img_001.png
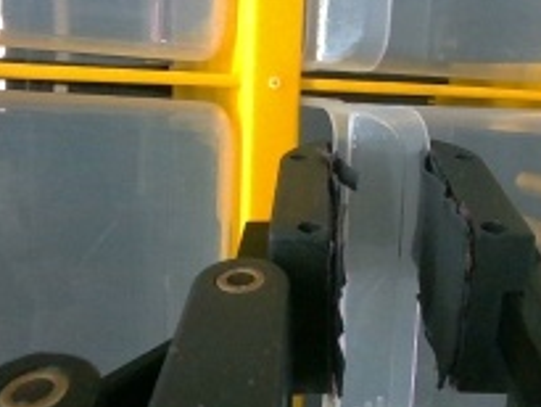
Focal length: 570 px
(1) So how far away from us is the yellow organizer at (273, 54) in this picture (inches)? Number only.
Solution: 4
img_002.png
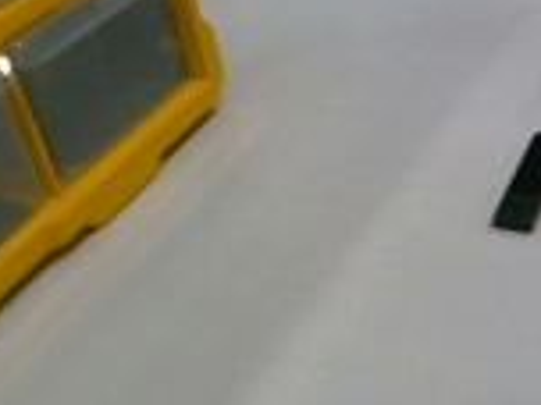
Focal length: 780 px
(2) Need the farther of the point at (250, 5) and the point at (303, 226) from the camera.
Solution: point at (250, 5)
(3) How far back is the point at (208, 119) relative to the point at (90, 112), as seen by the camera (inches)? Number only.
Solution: 3
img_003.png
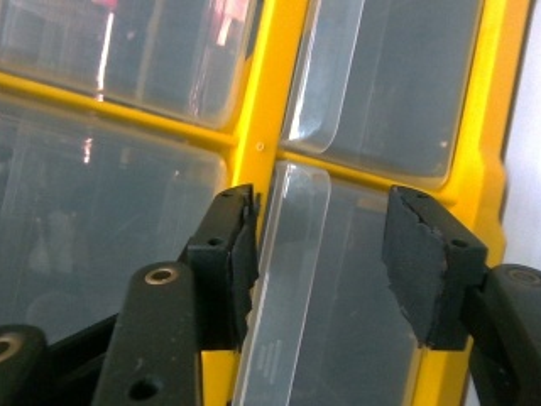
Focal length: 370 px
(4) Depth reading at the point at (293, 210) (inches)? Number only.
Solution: 4
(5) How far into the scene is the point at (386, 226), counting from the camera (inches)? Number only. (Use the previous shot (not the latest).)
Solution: 14
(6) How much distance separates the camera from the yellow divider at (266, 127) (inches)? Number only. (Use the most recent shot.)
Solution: 4
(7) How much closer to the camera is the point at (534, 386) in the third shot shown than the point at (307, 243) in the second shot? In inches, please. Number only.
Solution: 12
